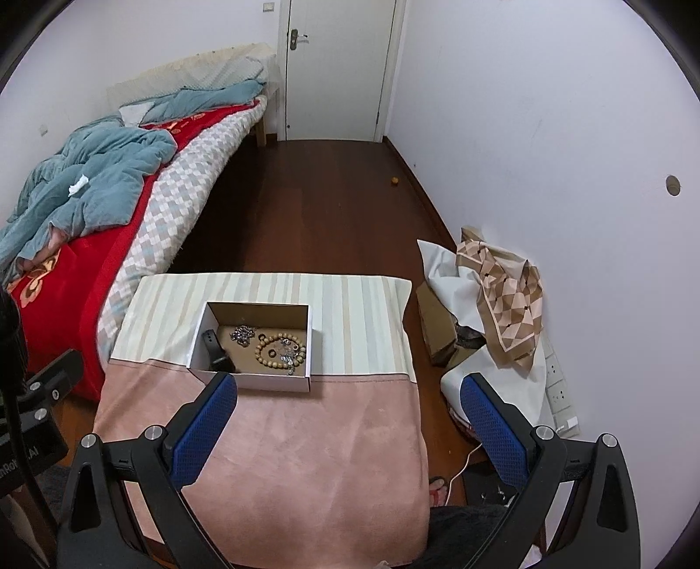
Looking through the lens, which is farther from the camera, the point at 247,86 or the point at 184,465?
the point at 247,86

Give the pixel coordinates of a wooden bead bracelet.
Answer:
(266, 350)

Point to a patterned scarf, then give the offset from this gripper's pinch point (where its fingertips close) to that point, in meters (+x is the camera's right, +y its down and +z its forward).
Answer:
[503, 298], offset (0.492, -0.035, 0.624)

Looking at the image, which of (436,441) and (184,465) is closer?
(184,465)

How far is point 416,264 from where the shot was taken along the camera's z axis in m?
1.255

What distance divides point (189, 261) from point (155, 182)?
1.705 ft

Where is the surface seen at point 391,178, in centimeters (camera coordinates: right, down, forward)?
(30.7, -84.1, 175.8)

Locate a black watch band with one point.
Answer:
(217, 350)

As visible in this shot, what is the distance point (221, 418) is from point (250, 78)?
7.323 ft

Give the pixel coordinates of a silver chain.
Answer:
[242,335]

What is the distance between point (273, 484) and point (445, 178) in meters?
1.450

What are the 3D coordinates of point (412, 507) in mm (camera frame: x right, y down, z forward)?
(97, 313, 303)

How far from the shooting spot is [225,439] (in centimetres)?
34.1

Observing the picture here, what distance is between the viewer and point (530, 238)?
2.410 ft

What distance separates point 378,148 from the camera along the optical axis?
2.100m

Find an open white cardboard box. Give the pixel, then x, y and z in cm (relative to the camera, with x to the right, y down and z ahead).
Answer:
(271, 382), at (-10.9, 12.2, 36.5)

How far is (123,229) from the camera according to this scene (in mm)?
525

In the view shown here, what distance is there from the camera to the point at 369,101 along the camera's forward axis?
6.022 feet

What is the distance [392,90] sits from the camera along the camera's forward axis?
1.759 meters

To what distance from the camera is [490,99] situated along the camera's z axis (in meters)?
0.752

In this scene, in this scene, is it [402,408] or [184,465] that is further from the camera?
[402,408]

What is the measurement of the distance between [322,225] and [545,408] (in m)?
1.271
